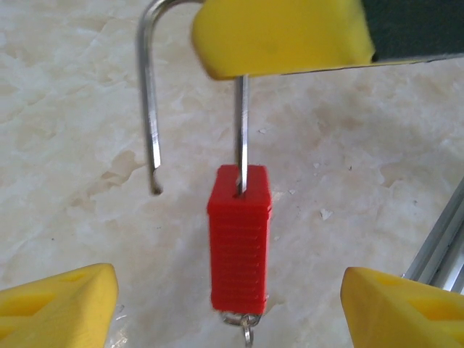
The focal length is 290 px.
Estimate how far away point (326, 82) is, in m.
0.384
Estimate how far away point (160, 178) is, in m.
0.285
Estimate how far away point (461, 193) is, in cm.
35.6
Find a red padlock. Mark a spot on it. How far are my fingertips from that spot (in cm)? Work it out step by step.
Where the fingertips would meet: pixel (229, 280), depth ≈ 9.4 cm
Red padlock: pixel (240, 239), depth ≈ 9.4 cm
Forward = object depth - fingertip depth = 9.4 - 9.4 = 0.0 cm
Right of the fingertips ≈ 0.4 cm
Down from the fingertips ≈ -1.3 cm
Straight-line distance = √(forward² + right² + down²) = √(0.0² + 0.4² + (-1.3)²) = 1.4 cm
